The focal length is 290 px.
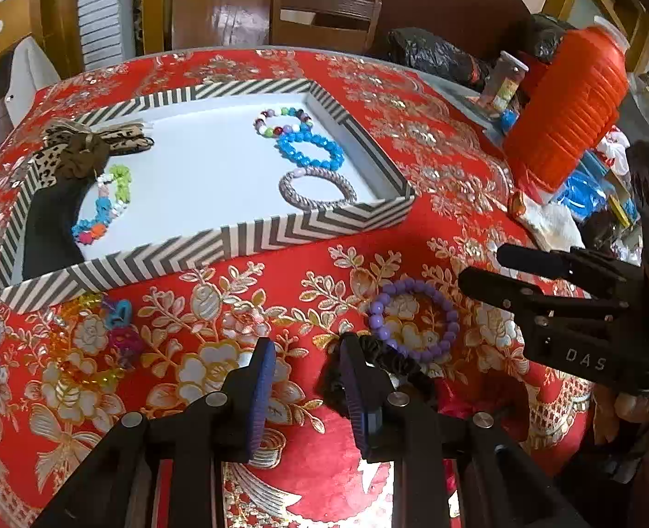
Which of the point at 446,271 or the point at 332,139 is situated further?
the point at 332,139

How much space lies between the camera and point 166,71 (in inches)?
14.06

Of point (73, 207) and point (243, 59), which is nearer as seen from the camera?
point (73, 207)

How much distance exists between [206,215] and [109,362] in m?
0.128

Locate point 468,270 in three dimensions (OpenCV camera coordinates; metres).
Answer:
(0.087, 0.003, 0.157)

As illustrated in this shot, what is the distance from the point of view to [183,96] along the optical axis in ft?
0.837

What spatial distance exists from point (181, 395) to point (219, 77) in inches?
17.21

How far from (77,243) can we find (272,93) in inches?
10.79

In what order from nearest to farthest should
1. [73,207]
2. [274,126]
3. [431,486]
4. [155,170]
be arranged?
[431,486] < [73,207] < [155,170] < [274,126]

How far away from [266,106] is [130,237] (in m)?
0.231

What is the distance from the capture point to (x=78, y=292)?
134 millimetres

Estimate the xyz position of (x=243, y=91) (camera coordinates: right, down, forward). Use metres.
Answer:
(-0.093, -0.207, 0.285)

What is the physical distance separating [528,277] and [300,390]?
26.0cm

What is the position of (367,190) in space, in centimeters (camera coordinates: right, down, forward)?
(3.9, -6.7, 25.3)

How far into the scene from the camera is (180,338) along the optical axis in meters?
0.150

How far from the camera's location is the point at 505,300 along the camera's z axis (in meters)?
0.128

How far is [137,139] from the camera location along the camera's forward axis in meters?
0.222

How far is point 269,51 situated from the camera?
1.453 ft

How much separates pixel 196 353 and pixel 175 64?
522 mm

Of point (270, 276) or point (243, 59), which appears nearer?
point (270, 276)

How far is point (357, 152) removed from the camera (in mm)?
265

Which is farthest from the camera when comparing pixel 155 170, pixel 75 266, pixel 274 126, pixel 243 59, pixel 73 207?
pixel 243 59

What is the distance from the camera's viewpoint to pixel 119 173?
19.8cm
